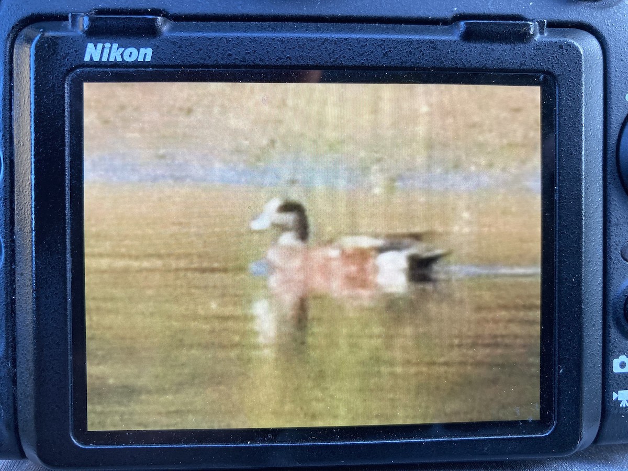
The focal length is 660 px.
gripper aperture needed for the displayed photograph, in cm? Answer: I'd put it at 6.4 cm.
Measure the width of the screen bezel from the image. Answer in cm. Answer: Close to 6.9 cm.
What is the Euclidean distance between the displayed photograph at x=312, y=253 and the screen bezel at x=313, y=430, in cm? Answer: Approximately 2.6 cm.
